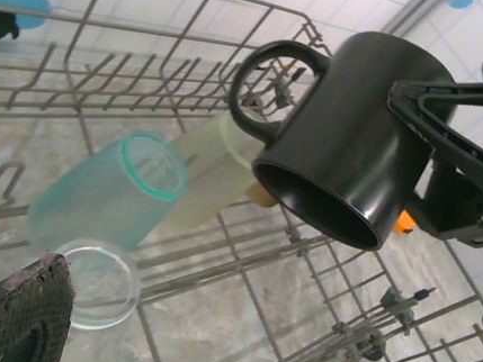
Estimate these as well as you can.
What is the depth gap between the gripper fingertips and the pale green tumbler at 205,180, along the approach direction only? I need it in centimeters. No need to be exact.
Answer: 22 centimeters
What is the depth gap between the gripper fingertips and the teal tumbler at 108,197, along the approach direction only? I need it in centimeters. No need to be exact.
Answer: 16 centimeters
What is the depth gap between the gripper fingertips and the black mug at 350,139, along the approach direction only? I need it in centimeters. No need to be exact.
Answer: 12 centimeters
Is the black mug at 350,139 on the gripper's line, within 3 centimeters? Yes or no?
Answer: No
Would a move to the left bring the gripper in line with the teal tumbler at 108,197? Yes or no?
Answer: Yes
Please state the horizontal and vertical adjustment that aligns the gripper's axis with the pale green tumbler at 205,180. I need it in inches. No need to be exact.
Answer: 2 inches left; 5 inches down
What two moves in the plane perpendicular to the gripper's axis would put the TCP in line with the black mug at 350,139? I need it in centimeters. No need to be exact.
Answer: 3 centimeters right; 3 centimeters down
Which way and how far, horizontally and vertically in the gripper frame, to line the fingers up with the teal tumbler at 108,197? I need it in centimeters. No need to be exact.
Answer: 11 centimeters left; 10 centimeters down
